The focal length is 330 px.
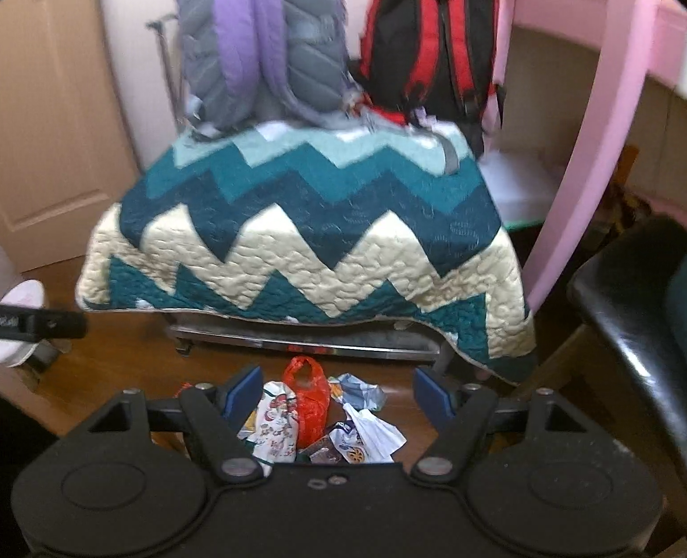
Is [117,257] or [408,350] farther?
[408,350]

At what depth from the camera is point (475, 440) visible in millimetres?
64

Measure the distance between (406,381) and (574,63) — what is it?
871mm

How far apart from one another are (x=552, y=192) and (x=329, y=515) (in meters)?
0.798

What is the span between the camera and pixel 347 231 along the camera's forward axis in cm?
38.5

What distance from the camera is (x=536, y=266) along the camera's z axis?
424 mm

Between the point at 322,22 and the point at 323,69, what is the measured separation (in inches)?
3.74

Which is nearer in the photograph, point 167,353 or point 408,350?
point 408,350

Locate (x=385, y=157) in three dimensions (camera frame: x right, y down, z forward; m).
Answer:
(0.068, -0.196, 0.509)

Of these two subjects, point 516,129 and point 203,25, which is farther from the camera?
point 516,129

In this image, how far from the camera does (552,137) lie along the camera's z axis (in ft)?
2.274

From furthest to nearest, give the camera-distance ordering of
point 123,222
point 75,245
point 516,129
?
point 75,245
point 516,129
point 123,222

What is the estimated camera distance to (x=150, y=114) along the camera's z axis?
74.2 cm

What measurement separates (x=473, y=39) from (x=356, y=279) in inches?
21.12

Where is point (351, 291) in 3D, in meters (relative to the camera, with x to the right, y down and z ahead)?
(0.011, 0.017, 0.444)

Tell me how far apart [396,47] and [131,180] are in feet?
2.599

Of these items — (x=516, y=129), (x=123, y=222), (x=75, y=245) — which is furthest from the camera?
(x=75, y=245)

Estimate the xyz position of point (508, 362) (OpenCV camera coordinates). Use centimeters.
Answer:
(25.7, 12.8, 46.1)

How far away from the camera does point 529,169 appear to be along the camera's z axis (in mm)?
685

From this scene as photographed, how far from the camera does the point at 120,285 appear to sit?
18.66 inches

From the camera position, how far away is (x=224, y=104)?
1.791ft

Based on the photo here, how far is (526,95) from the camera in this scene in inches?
24.39

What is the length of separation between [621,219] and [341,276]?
0.710 metres
